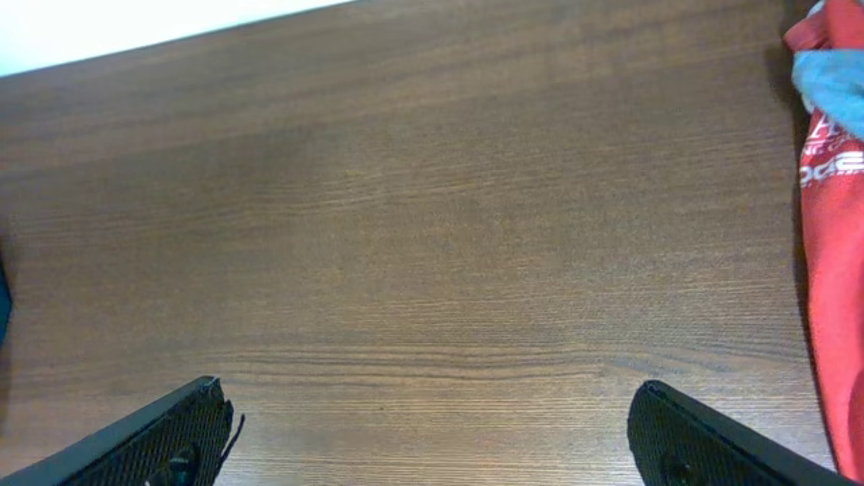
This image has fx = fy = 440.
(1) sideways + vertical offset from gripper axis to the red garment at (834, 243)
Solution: Right by 31.2 cm, then down by 6.9 cm
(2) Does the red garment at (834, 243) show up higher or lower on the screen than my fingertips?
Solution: Higher
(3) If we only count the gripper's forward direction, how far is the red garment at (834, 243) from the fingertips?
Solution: About 23.5 cm
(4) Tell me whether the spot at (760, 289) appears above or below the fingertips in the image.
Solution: Above
